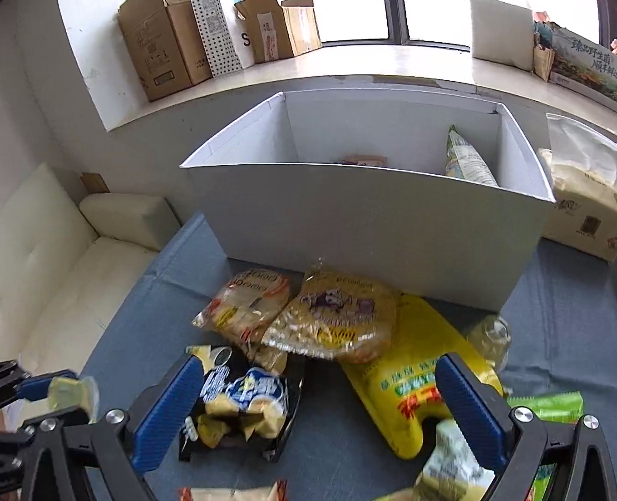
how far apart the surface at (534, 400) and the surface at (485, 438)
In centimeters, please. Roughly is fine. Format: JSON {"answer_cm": 15}
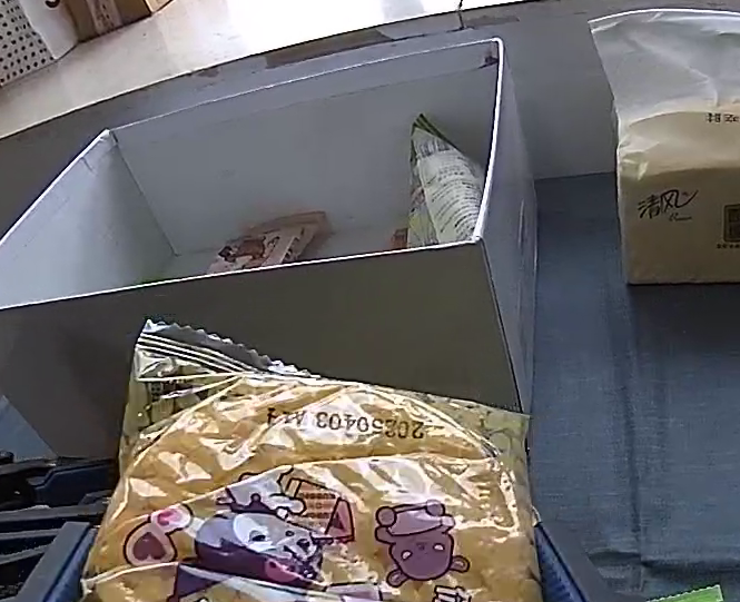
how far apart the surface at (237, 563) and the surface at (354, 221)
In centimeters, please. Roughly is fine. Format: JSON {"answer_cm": 38}
